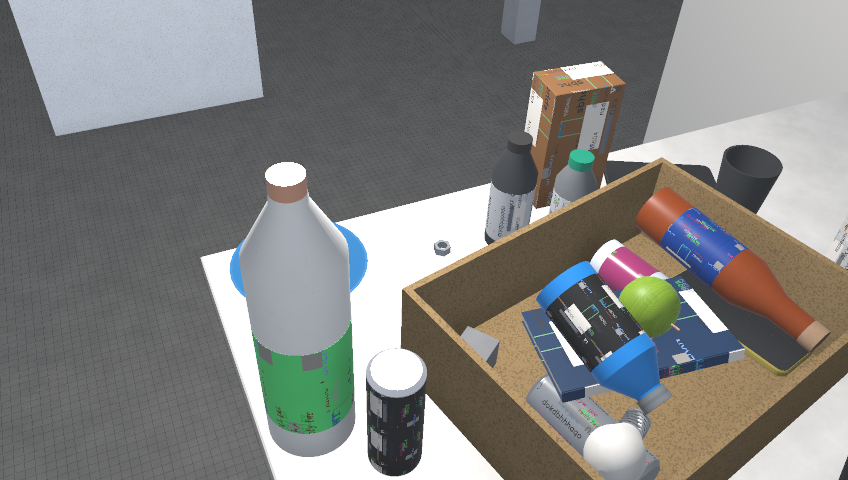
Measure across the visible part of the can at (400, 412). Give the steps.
Physical span ≈ 5.0 cm
Edge pixels: (367, 412), (424, 412)
Span in the image = 424 - 367 = 57 px
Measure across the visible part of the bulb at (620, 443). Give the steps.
Physical span ≈ 4.8 cm
Edge pixels: (586, 440), (644, 446)
Span in the image = sqrt((644 - 586)^2 + (446 - 440)^2) = 58 px
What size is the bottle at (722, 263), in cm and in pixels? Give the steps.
Physical span ≈ 23.3 cm
Edge pixels: (645, 203), (822, 341)
Span in the image = sqrt((822 - 645)^2 + (341 - 203)^2) = 224 px
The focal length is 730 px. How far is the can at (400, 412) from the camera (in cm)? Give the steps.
Depth = focal length * physical span / span in the image = 730 * 5.0 / 57 = 64.0 cm
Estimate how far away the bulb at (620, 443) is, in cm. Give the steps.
Depth = focal length * physical span / span in the image = 730 * 4.8 / 58 = 60.4 cm
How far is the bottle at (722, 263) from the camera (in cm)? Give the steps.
Depth = focal length * physical span / span in the image = 730 * 23.3 / 224 = 75.9 cm
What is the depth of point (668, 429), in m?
0.75
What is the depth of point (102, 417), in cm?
149.4
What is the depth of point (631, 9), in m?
3.08
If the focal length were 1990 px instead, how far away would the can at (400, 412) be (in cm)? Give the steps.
Depth = focal length * physical span / span in the image = 1990 * 5.0 / 57 = 174.6 cm
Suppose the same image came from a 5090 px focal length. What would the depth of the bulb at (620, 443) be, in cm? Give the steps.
Depth = focal length * physical span / span in the image = 5090 * 4.8 / 58 = 421.2 cm
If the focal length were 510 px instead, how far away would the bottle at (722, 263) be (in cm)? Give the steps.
Depth = focal length * physical span / span in the image = 510 * 23.3 / 224 = 53.0 cm
